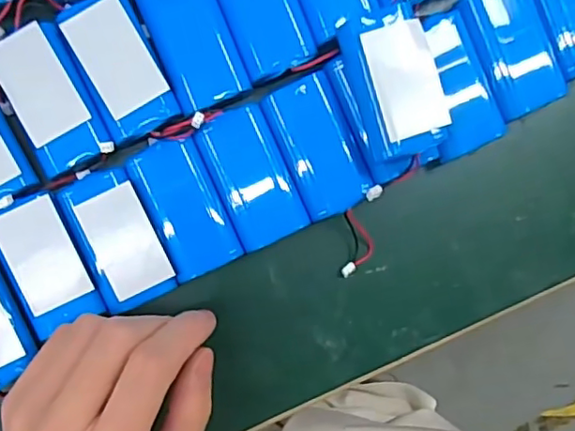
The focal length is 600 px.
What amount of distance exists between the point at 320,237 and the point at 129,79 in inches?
4.84

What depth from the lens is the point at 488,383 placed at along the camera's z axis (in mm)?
1095

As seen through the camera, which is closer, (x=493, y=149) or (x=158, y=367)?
(x=158, y=367)

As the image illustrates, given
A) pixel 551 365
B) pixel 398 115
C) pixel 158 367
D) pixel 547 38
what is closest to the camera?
pixel 158 367

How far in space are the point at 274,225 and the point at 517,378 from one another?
0.951m

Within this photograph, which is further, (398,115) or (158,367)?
(398,115)

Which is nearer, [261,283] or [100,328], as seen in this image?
[100,328]

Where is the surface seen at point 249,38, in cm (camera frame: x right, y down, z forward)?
(-2.0, -8.5, 30.6)

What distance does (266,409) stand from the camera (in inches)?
12.19

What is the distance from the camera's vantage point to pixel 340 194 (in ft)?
1.013

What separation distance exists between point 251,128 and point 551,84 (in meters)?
0.153

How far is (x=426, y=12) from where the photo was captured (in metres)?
0.324

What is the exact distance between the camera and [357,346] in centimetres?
32.1

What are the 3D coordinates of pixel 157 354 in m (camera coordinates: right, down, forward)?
(-0.051, 0.054, 0.224)

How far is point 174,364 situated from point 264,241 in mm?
92

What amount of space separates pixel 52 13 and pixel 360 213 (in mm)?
181

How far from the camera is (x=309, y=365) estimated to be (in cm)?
31.4

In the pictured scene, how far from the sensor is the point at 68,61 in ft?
0.932

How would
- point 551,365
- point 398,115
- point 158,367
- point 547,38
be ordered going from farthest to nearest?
point 551,365
point 547,38
point 398,115
point 158,367

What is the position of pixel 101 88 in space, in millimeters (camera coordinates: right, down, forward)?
(-89, -59, 286)

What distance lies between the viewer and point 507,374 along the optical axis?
3.628 feet

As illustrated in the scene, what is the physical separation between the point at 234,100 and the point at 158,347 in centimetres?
13.4

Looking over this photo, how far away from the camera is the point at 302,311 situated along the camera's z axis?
0.316m
